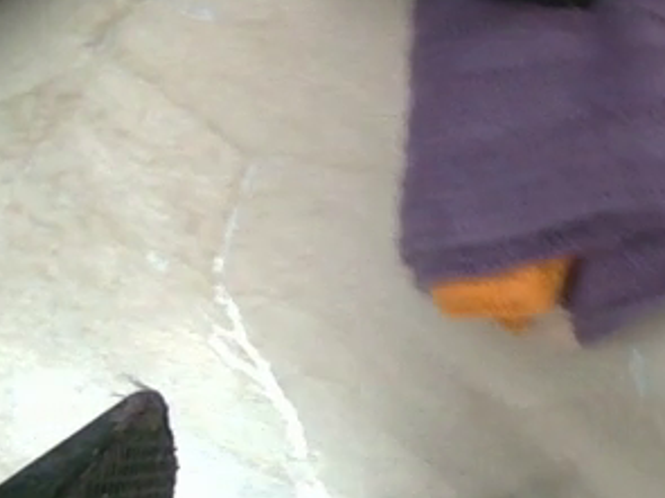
**which is deeper pixel (454, 379) or pixel (603, 68)
Format: JSON**
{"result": "pixel (454, 379)"}

**which is deeper pixel (95, 14) or pixel (618, 397)
Format: JSON**
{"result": "pixel (95, 14)"}

**which is deeper pixel (300, 167) or pixel (605, 418)
Format: JSON**
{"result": "pixel (300, 167)"}

**Please tell me the depth of pixel (472, 21) as seen from the camera. Measure in metres. Format: JSON**
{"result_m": 0.137}

**Can you measure pixel (605, 418) to pixel (300, 167) in metres? Format: JSON**
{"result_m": 0.073}

